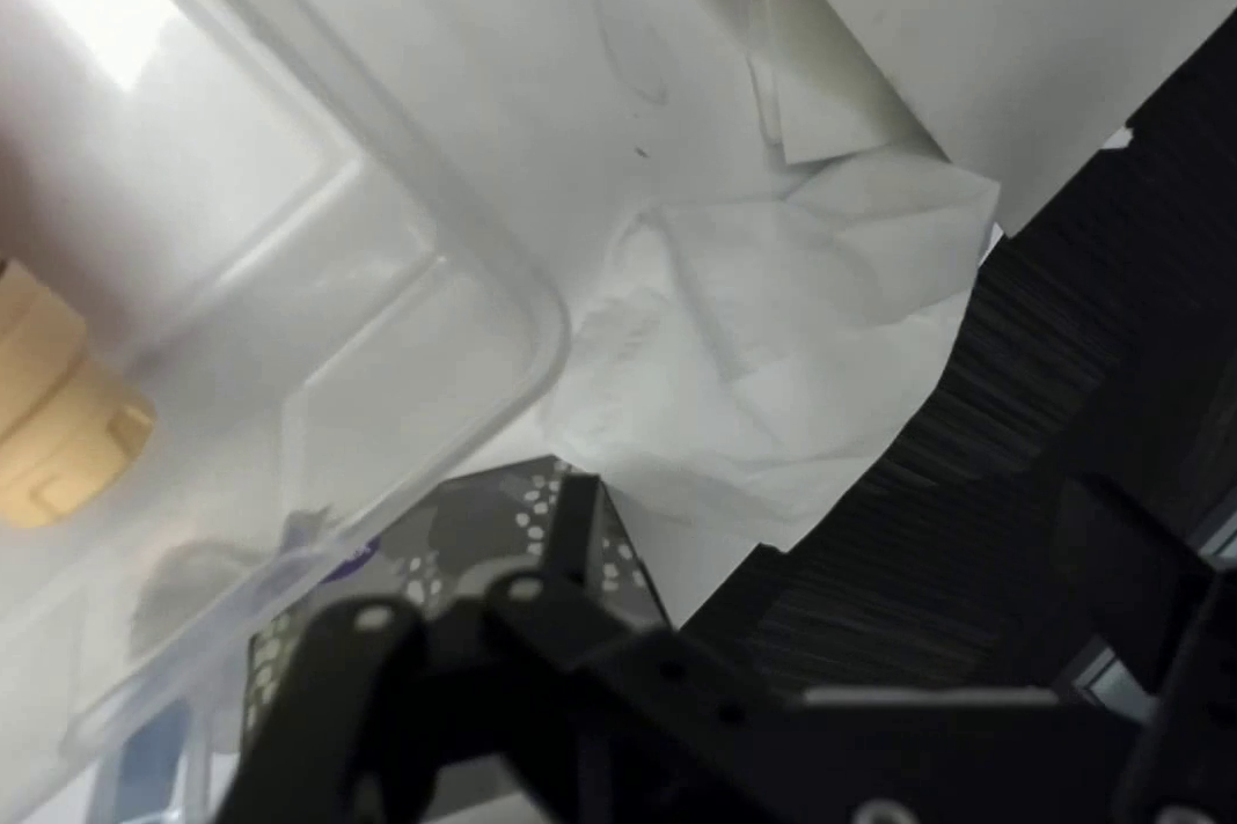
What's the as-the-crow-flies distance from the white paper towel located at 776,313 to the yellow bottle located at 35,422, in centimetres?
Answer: Looks like 20.5 cm.
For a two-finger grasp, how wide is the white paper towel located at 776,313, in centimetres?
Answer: About 11.2 cm.
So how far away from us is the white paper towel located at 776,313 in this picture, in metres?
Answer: Approximately 0.288 m.
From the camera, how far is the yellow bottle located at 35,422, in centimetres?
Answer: I'd estimate 17.6 cm.
